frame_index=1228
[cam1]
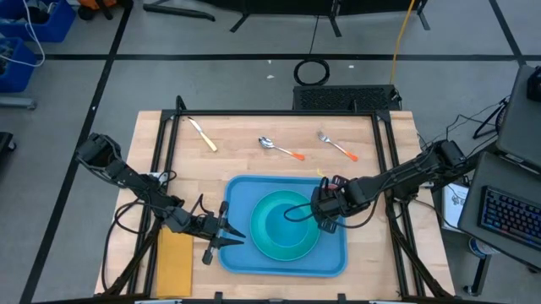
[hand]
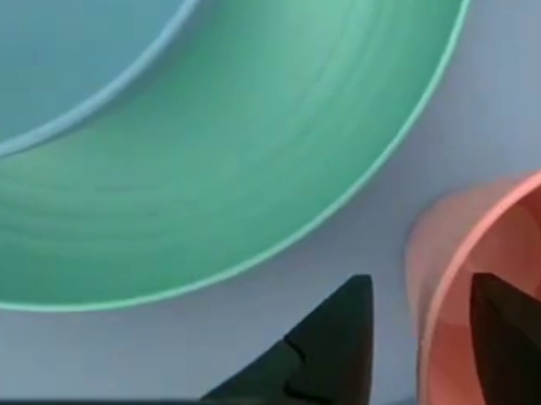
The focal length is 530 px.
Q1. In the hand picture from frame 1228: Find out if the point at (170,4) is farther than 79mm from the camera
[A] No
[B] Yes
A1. B

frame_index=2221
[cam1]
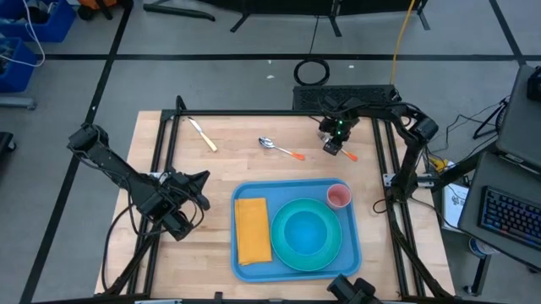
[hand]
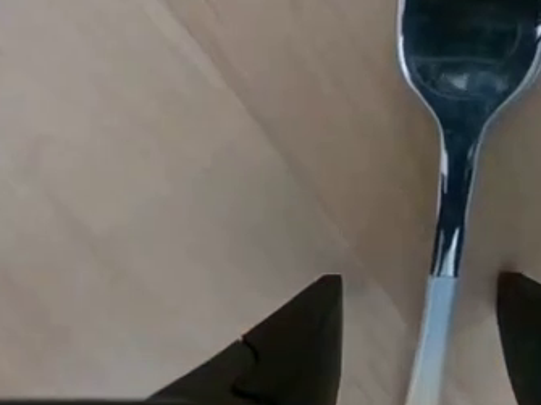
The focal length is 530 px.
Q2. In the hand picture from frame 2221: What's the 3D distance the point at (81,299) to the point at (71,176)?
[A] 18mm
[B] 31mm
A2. B

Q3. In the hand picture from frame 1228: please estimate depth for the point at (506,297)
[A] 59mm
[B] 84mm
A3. B

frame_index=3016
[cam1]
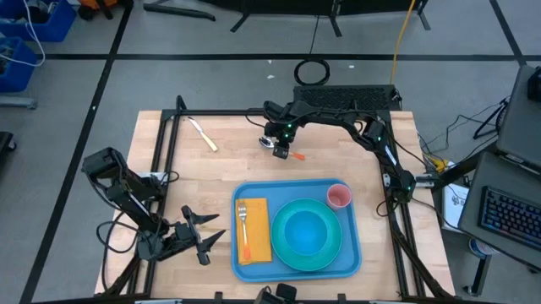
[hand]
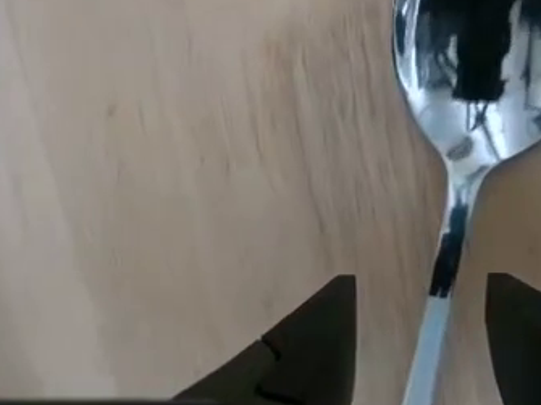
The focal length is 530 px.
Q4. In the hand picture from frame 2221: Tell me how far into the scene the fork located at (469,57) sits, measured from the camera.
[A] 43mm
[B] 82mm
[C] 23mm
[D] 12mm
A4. B

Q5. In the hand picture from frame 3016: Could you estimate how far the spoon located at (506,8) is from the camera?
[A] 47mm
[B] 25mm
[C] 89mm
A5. C

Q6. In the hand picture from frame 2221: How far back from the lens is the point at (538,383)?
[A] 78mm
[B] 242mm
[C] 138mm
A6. A

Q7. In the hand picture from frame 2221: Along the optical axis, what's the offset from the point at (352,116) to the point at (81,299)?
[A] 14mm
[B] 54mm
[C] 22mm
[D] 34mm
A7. D

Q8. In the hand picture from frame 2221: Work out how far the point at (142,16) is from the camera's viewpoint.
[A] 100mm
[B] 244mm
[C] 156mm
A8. A

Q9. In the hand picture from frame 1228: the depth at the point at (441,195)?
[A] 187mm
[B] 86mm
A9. A

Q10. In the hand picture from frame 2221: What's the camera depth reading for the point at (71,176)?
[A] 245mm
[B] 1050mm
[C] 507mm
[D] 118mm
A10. D

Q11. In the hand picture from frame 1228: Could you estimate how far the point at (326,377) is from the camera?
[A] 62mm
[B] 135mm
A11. A

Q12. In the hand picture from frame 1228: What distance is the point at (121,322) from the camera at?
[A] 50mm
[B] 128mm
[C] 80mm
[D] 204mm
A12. D

